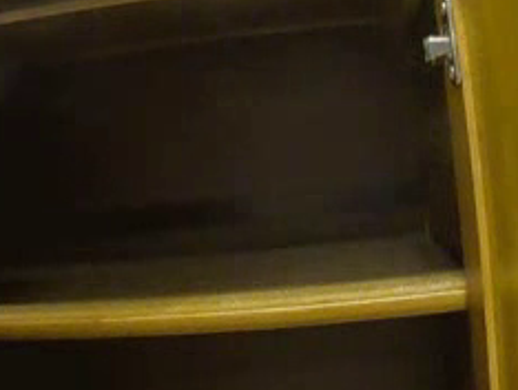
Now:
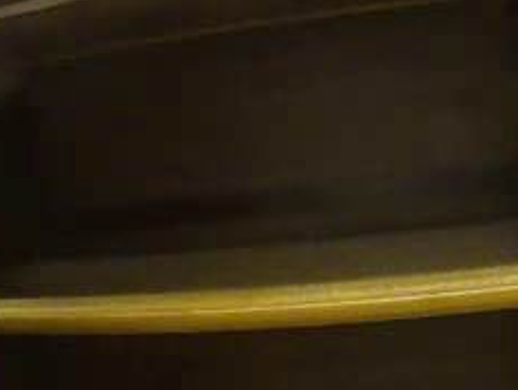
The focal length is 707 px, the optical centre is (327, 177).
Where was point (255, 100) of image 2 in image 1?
[170, 116]
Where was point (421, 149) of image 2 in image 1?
[329, 164]
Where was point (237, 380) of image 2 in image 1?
[153, 386]
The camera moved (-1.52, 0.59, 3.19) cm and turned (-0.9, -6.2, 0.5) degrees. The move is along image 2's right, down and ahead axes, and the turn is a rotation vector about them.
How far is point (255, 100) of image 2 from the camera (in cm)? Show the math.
Match in image 1: (170, 116)
Lens distortion: too large to triangulate
Estimated depth ≈ 79.7 cm
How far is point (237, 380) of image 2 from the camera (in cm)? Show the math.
Match in image 1: (153, 386)
Lens distortion: too large to triangulate
Estimated depth ≈ 83.7 cm
